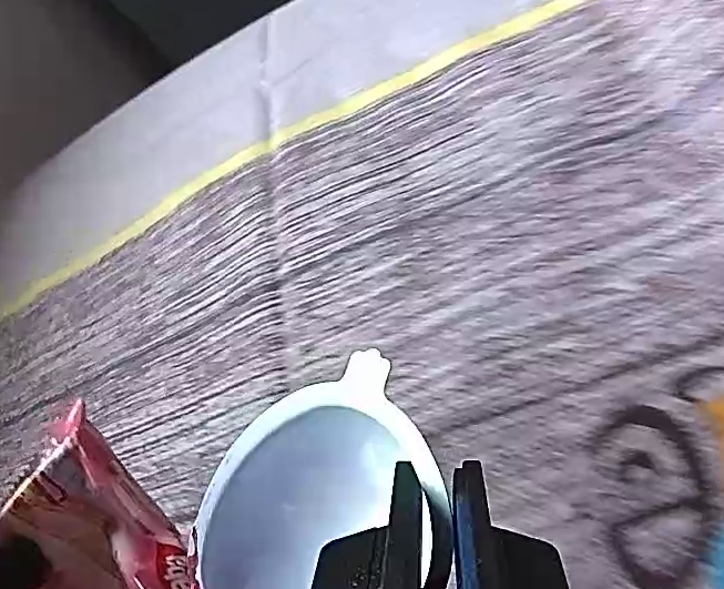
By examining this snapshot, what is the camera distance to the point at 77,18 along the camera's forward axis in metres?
0.802

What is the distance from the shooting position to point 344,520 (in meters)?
0.135

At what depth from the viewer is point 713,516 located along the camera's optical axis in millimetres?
155

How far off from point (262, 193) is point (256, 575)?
20.7 centimetres

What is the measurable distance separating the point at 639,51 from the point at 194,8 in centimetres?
76.4

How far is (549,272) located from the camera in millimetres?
215

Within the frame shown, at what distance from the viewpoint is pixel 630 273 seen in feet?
0.653

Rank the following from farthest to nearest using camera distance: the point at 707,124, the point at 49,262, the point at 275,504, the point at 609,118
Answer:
1. the point at 49,262
2. the point at 609,118
3. the point at 707,124
4. the point at 275,504

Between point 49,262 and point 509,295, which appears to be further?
point 49,262

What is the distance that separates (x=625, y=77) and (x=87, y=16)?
2.652 ft

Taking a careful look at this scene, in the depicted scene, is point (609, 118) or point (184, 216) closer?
point (609, 118)

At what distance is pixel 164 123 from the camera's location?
16.07 inches

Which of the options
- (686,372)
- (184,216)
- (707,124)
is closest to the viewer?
(686,372)

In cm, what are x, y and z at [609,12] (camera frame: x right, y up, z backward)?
(9.9, 11.7, -25.1)

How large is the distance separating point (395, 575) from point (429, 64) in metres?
0.254

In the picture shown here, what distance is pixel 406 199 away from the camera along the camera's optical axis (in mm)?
265

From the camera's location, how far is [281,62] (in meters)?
0.367

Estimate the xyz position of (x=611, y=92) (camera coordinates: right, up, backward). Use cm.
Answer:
(9.2, 7.6, -23.5)

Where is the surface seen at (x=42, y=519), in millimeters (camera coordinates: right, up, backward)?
(-99, -67, -185)

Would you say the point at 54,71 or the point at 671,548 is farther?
the point at 54,71

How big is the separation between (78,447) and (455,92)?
0.664ft

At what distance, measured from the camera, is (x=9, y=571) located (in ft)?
0.569

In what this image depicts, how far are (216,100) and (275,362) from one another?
0.634 ft
